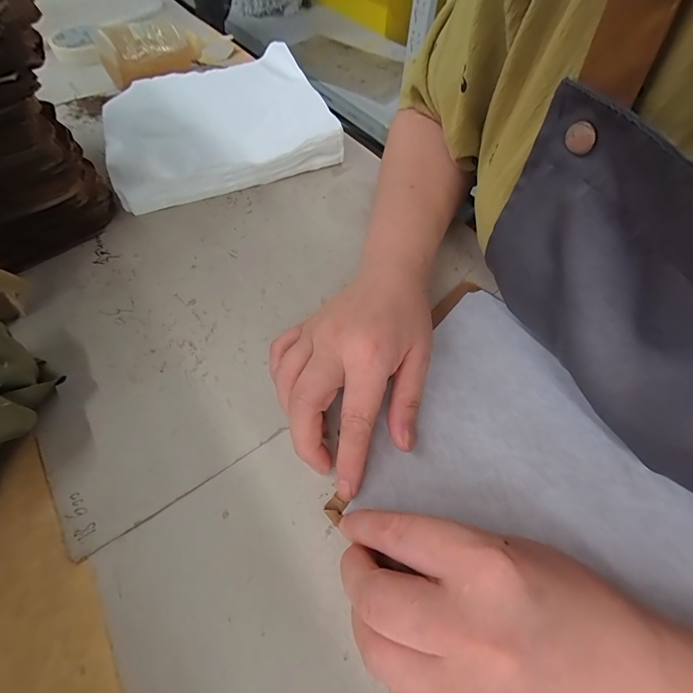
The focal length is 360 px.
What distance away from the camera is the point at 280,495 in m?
0.214

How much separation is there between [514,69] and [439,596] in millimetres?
271

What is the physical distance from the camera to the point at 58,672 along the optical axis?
168 millimetres

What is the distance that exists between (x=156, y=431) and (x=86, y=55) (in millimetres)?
581

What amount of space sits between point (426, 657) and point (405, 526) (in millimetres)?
45

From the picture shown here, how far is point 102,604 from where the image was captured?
0.596 ft

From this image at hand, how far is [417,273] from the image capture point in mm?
243

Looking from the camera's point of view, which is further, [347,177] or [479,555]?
[347,177]

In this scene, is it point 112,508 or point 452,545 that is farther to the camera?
point 112,508

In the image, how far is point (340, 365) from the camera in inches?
8.10

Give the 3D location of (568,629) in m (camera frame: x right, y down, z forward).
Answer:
(0.082, 0.105, 0.132)

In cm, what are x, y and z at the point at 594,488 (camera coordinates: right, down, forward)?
(15.1, 8.7, 21.8)

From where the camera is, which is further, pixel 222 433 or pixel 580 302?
pixel 222 433

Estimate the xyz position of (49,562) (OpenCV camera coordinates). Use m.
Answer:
(-0.160, 0.116, 0.192)

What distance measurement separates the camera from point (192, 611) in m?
0.182

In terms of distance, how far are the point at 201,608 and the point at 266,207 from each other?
0.320 meters

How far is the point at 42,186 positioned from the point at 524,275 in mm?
342

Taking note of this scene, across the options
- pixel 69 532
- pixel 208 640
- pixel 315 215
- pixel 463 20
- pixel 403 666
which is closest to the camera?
pixel 403 666

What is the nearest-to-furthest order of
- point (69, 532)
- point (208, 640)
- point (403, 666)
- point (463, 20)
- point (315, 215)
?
point (403, 666) → point (208, 640) → point (69, 532) → point (463, 20) → point (315, 215)

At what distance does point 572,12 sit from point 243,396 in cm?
27.3

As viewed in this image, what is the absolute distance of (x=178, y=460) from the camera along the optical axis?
222 mm

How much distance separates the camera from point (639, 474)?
221 mm

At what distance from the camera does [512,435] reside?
0.765ft
